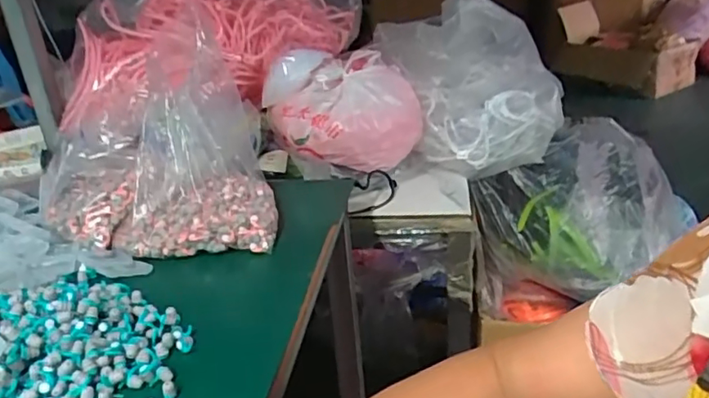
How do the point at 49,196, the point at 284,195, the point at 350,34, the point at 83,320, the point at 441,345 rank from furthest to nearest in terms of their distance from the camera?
the point at 441,345, the point at 350,34, the point at 284,195, the point at 49,196, the point at 83,320

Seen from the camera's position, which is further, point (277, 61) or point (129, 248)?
point (277, 61)

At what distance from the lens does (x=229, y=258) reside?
66.4 centimetres

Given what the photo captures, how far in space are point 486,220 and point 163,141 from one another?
1.831 feet

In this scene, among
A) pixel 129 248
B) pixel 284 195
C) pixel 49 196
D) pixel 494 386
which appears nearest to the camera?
pixel 494 386

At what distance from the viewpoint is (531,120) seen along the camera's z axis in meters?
0.977

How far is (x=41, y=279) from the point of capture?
602 millimetres

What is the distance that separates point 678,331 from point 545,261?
711 mm

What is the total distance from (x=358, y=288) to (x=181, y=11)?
20.94 inches

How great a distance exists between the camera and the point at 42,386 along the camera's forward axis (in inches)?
17.72

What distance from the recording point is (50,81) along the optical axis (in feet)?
2.750

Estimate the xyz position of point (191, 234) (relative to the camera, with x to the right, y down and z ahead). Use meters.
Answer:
(-0.191, 0.041, 0.659)

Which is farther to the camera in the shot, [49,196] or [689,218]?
[689,218]

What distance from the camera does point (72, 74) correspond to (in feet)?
3.063

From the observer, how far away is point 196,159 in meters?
0.719

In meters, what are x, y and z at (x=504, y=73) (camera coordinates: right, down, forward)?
(0.279, -0.235, 1.052)

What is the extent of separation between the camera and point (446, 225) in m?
0.887

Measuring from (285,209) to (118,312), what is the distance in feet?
1.134

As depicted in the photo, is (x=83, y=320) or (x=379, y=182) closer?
(x=83, y=320)

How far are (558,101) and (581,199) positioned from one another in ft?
0.675

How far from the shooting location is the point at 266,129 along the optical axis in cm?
98.1

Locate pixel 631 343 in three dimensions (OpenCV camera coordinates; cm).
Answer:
(14.2, 7.4, 29.0)

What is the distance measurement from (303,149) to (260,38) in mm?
220
